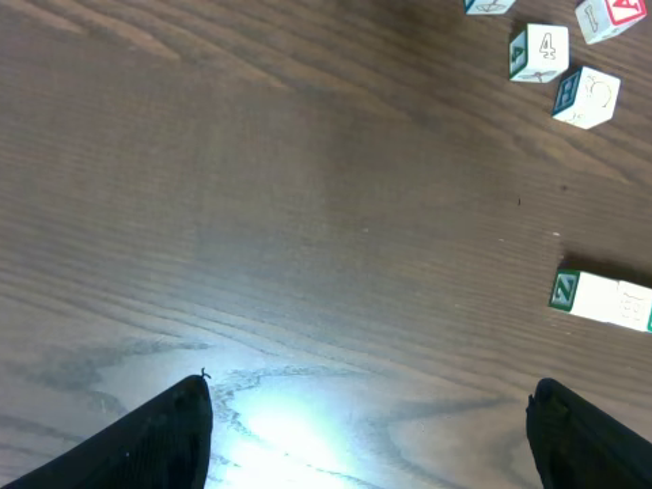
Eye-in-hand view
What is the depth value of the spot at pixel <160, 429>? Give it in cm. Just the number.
7.8
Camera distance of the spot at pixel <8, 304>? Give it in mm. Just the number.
301
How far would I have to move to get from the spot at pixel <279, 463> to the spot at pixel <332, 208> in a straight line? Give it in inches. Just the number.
7.1
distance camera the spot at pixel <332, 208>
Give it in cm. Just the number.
31.0
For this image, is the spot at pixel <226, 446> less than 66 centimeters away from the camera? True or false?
True
